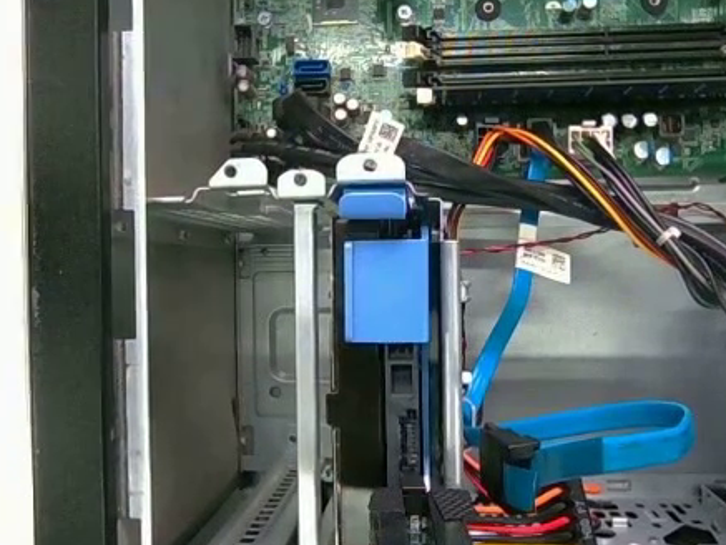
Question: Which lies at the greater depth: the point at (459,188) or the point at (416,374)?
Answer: the point at (459,188)

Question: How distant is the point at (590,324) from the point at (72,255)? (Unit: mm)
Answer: 243 millimeters

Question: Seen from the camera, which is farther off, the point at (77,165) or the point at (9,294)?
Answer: the point at (9,294)

